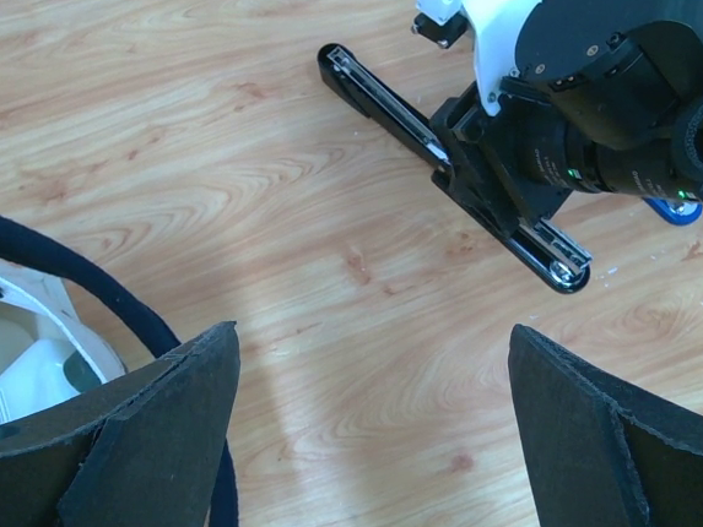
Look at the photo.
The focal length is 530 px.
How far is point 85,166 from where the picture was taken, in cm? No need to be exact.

45

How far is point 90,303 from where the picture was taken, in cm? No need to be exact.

42

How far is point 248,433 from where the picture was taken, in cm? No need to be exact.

40

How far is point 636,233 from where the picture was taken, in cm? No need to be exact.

43

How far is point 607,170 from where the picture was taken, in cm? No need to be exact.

25

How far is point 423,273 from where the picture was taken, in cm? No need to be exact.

43

